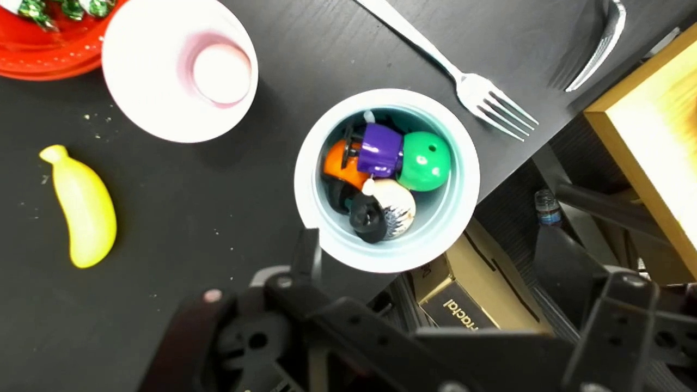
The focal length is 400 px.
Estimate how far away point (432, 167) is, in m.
0.215
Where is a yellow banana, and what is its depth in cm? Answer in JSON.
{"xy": [84, 207], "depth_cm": 29.6}
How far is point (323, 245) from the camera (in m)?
0.213
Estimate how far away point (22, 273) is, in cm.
33.1
